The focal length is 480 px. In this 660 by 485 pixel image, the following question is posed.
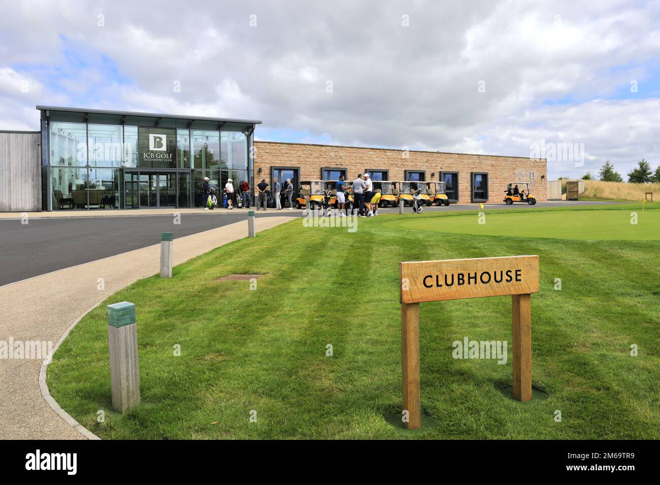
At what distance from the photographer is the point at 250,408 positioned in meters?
3.68

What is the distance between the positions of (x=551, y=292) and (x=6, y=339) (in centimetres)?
693

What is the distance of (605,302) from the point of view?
6.34 metres

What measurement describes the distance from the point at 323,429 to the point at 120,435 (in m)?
1.41

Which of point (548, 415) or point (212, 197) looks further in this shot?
point (212, 197)

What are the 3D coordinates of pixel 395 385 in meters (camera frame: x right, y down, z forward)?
(0.55, 1.21, 4.06)

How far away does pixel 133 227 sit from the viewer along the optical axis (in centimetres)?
1880

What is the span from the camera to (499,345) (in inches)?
194

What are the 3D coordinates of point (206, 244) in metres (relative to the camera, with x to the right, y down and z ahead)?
(-3.41, 0.05, 13.37)

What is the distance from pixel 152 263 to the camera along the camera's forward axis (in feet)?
33.7

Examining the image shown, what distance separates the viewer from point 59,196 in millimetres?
32750

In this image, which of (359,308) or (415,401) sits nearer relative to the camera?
(415,401)

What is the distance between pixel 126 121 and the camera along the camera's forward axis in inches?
1340

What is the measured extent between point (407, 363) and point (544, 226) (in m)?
13.0

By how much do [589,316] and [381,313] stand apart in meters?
2.48

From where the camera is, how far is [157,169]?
34500 mm

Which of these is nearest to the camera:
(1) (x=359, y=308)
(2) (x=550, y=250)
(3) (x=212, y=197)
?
(1) (x=359, y=308)

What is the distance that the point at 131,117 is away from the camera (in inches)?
1336

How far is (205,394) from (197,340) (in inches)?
54.7

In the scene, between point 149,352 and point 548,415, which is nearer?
point 548,415

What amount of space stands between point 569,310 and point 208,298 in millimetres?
4902

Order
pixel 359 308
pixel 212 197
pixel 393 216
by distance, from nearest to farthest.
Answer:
pixel 359 308
pixel 393 216
pixel 212 197

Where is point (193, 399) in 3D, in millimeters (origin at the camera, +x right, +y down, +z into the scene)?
(-1098, 1261, 3869)
